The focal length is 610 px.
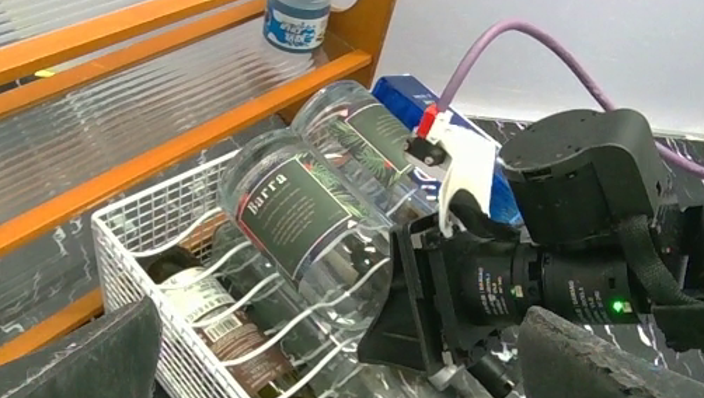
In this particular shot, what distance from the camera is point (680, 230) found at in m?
0.317

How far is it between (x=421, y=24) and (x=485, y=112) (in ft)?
0.600

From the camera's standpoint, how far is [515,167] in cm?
30.4

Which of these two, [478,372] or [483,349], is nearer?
[483,349]

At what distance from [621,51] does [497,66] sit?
18.2cm

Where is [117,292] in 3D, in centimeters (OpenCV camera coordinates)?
(-19.3, 7.7, 49.2)

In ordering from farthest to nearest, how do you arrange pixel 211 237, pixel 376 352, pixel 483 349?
pixel 211 237
pixel 376 352
pixel 483 349

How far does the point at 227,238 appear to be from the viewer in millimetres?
581

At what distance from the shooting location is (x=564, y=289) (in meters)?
0.331

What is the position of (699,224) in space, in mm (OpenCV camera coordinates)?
(176, 13, 308)

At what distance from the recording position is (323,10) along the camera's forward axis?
616 mm

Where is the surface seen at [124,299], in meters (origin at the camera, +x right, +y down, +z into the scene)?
(-0.185, 0.082, 0.486)

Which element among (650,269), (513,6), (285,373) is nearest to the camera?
(650,269)

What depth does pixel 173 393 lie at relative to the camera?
49.6 centimetres

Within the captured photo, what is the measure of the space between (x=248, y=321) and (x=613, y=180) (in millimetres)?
321

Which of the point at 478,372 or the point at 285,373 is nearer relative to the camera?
the point at 285,373

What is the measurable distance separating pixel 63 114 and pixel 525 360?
479 mm

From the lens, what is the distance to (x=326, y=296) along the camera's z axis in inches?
17.79

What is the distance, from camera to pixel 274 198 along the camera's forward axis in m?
0.451

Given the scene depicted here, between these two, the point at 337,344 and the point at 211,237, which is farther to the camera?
the point at 211,237

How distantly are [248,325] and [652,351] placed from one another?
0.461m

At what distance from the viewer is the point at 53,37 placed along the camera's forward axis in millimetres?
355

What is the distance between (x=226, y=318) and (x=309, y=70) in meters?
0.289
